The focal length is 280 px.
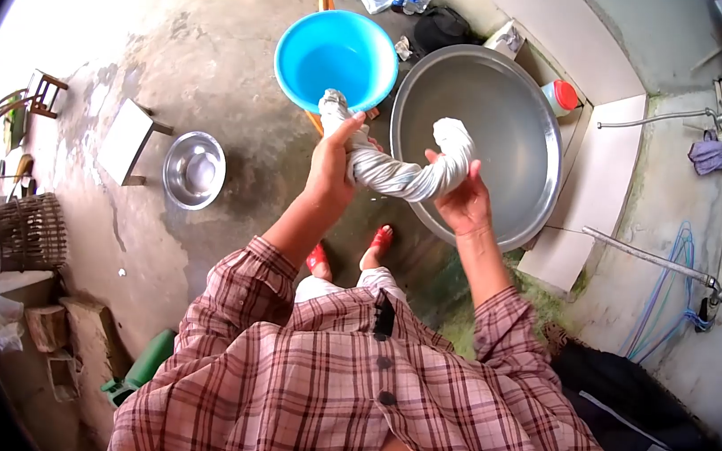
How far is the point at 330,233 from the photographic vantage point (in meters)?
1.280

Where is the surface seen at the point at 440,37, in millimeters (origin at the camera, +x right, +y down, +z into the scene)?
(370, -901, 1052)

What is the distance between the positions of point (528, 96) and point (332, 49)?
2.300ft

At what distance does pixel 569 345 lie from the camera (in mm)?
560

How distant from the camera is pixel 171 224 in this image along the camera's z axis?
116.1 cm

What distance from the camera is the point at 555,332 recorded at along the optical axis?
0.648 metres

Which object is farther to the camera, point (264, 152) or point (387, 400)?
point (264, 152)

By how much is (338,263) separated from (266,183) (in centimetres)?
51.4

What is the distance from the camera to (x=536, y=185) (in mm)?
834

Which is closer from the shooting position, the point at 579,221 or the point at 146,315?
the point at 579,221

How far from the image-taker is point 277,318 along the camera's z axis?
33.8 cm

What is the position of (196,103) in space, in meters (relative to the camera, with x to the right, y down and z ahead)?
(-0.860, -0.604, 1.126)

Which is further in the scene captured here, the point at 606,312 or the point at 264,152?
the point at 264,152

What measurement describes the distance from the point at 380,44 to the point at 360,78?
12.9cm

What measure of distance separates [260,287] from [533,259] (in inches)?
42.14

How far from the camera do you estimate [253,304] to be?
299 millimetres

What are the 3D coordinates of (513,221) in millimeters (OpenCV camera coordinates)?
(524, -7, 843)

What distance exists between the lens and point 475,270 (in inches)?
15.16

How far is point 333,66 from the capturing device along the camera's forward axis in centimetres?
76.9

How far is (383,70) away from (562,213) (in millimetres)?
921

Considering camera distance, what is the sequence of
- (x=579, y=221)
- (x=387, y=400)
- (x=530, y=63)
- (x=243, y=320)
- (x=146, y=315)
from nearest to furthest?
(x=387, y=400) → (x=243, y=320) → (x=579, y=221) → (x=530, y=63) → (x=146, y=315)

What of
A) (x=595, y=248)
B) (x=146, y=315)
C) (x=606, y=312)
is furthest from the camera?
(x=146, y=315)

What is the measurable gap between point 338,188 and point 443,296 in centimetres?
117.8
